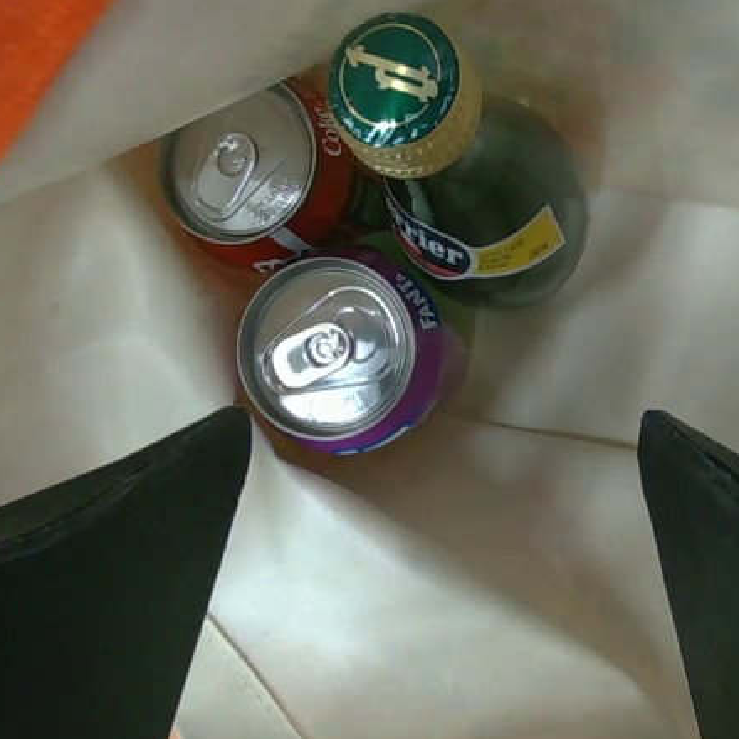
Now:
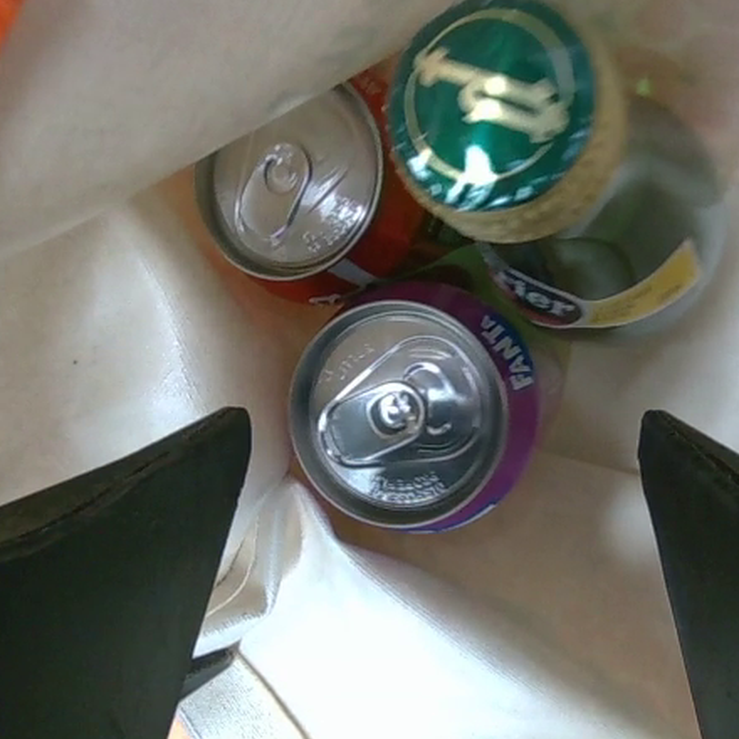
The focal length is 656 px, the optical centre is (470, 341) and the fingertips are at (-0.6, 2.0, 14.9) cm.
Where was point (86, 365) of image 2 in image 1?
[65, 308]
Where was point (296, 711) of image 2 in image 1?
[232, 631]
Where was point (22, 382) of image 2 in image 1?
[11, 319]
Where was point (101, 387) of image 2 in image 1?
[77, 327]
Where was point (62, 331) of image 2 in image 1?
[46, 278]
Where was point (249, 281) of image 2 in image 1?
[201, 248]
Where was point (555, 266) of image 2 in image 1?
[445, 212]
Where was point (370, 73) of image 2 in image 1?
[305, 78]
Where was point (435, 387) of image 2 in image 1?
[359, 327]
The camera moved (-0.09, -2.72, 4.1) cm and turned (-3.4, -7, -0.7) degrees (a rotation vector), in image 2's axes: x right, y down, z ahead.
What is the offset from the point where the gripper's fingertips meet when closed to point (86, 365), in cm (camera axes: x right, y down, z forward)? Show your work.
Same point in image 1: (65, 308)
Lens distortion: small
Corrected for the turn = (65, 308) rotated by (3.4, 7, 0.7) degrees = (167, 268)
Disparity in y = 268 - 365 = -97 px
Pixels from centre = 268 - 341 = -73 px
Depth = (focal length · move down - pixels from centre · move ahead) / disparity = (656 · (-2.72) - (-73) · 4.1) / (-97) = (-1784.32 - (-299.3)) / (-97) = -1485.02 / (-97) = 15.3 cm
Right of the camera = (x - centre x) · depth / focal length = (86 - 470) · 15.3 / 656 = -9.0 cm
Down from the camera = (y - centre y) · depth / focal length = (365 - 341) · 15.3 / 656 = 0.6 cm
Offset = (right, down, depth) - fingertips = (-9.0, 0.6, 15.3) - (-0.6, 2.0, 14.9) = (-8.4, -1.4, 0.4) cm
Between the fingers? no
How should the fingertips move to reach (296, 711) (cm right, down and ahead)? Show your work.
Same point in image 1: (232, 631)
Lens distortion: small
Corrected for the turn = (232, 631) rotated by (3.4, 7, 0.7) degrees = (321, 574)
Disparity in y = 574 - 711 = -137 px
Pixels from centre = 574 - 341 = 233 px
Depth = (focal length · move down - pixels from centre · move ahead) / disparity = (656 · (-2.72) - 233 · 4.1) / (-137) = (-1784.32 - 955.3) / (-137) = -2739.62 / (-137) = 20.0 cm
Right of the camera ≈ -5.4 cm
Down from the camera ≈ 11.4 cm
Offset = (right, down, depth) - fingertips = (-5.4, 11.4, 20.0) - (-0.6, 2.0, 14.9) = (-4.8, 9.4, 5.1) cm
Between the fingers? no
